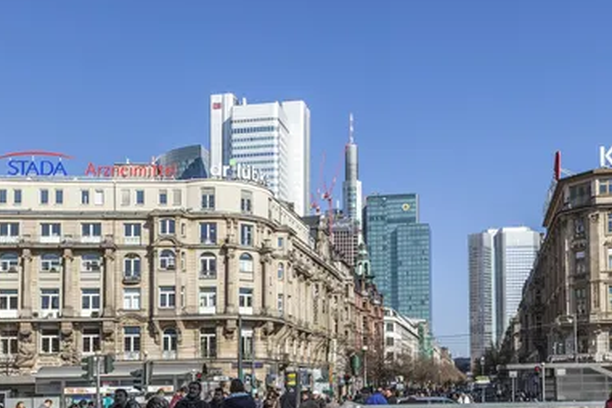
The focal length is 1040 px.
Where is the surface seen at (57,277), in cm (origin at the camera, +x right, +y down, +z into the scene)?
(-1873, 552, 7892)

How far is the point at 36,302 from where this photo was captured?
7876 centimetres

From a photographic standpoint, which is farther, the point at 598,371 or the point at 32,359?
the point at 32,359

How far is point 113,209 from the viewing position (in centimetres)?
7942

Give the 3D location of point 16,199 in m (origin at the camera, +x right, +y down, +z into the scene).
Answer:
(-21.66, -0.28, 78.92)

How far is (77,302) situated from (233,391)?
213ft

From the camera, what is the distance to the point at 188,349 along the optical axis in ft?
258

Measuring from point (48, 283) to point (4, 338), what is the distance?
5.18 m

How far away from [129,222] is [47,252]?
6.41 meters

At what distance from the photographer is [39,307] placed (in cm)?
7886

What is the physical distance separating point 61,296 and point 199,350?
11.2 m

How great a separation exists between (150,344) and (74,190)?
1300cm

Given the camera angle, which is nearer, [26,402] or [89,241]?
[26,402]

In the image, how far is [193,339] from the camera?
259ft

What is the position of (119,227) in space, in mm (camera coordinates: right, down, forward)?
(-14090, 1778, 79230)

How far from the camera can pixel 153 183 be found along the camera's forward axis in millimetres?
80140

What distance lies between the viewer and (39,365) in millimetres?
78235

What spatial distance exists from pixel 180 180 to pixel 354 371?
4376cm

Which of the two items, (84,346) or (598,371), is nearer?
(598,371)

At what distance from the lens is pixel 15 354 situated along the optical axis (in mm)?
78223

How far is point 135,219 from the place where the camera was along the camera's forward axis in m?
79.4
